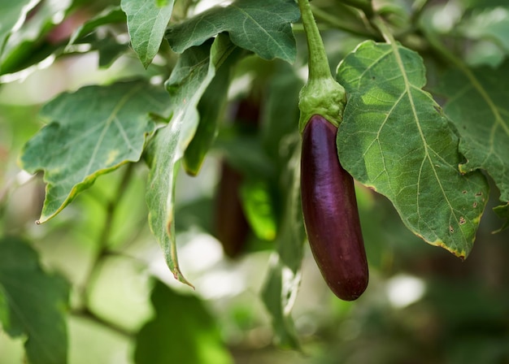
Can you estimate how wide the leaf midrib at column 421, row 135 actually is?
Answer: 0.2 centimetres
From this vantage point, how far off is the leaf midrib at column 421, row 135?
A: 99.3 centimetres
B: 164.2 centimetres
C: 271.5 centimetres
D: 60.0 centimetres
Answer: D
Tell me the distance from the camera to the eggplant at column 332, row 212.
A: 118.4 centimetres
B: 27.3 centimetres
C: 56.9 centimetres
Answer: C
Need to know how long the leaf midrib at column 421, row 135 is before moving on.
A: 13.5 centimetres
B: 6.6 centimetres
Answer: A
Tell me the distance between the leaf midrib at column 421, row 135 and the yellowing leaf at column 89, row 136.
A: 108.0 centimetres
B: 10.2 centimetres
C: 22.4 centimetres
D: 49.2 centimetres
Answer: C
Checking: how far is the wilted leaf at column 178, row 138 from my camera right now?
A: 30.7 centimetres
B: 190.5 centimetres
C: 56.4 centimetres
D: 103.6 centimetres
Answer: C
